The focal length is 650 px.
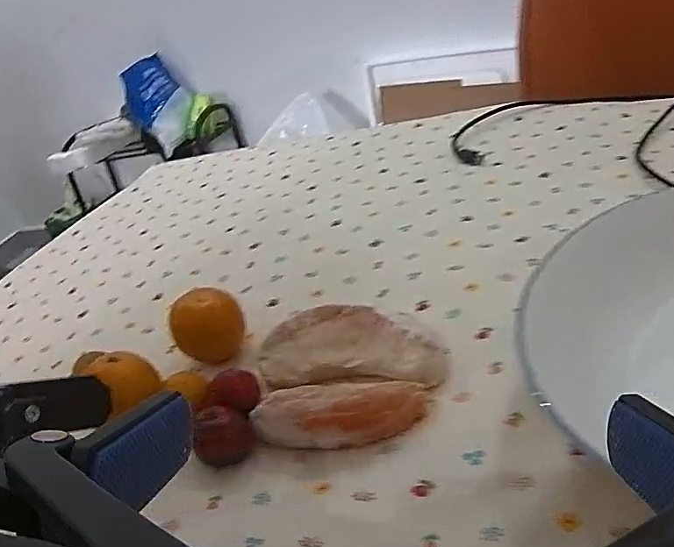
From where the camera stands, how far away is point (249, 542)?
22.0 centimetres

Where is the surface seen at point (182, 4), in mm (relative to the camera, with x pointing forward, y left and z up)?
(1912, 503, 838)

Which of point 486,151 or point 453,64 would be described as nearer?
point 486,151

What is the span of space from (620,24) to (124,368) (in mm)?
558

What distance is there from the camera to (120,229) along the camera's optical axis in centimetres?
54.1

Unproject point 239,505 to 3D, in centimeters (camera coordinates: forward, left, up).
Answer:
(23.8, 3.8, -8.8)

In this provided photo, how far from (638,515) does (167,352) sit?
0.252m

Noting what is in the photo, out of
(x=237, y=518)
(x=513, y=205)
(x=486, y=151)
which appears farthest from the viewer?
(x=486, y=151)

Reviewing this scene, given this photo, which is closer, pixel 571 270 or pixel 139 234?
pixel 571 270

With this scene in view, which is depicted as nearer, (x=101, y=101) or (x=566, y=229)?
(x=566, y=229)

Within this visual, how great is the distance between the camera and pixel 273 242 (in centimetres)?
43.7

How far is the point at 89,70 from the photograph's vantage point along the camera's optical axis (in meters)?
2.174

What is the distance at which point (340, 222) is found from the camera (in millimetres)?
436

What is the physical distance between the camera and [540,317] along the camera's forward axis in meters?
0.232

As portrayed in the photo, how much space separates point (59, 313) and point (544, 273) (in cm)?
33.0

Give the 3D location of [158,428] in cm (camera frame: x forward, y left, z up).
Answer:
(12.1, 3.5, -3.0)

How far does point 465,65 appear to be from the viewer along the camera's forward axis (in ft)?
5.556

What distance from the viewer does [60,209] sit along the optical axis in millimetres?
2404

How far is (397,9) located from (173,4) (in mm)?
740

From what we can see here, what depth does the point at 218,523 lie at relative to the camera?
0.760 feet

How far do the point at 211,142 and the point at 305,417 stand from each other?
6.121 ft

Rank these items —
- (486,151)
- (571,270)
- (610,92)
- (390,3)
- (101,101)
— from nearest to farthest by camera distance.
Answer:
(571,270)
(486,151)
(610,92)
(390,3)
(101,101)

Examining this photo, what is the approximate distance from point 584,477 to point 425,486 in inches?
2.20
